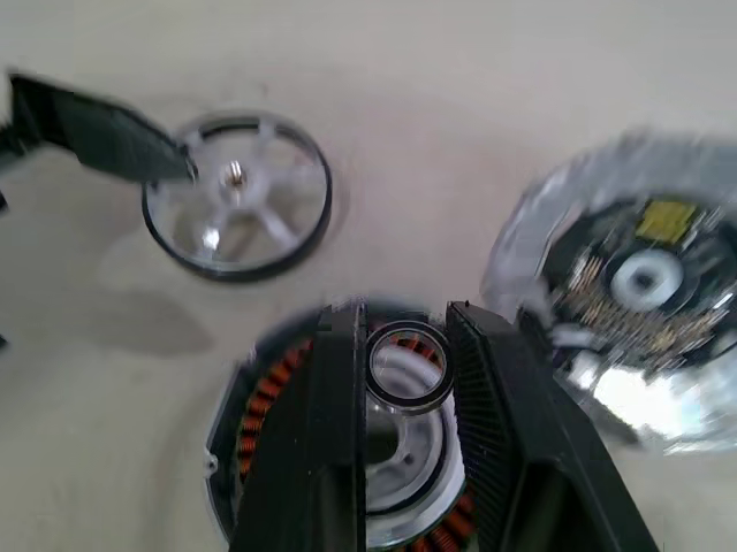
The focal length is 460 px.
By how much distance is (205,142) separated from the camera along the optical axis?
197mm

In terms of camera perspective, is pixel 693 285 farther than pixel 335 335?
Yes

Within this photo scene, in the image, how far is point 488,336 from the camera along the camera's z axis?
7.5cm

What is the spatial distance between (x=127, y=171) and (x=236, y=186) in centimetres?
4.1

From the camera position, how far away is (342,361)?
7.2cm

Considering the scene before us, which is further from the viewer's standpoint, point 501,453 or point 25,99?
point 25,99

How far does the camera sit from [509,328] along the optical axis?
0.080 metres

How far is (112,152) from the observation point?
16.1 cm

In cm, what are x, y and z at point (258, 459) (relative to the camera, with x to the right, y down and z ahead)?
(-1.4, 2.5, 6.2)

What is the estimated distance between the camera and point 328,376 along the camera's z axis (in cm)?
7.0

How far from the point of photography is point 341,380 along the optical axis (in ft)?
0.226

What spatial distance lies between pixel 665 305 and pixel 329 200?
13.4cm

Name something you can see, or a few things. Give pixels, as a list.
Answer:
- small ring (408, 367)

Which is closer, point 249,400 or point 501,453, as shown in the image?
point 501,453

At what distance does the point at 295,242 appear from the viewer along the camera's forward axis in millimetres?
189

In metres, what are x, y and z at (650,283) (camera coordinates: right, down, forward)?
(0.084, 0.002, 0.133)

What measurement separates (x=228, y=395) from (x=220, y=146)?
4.50 inches
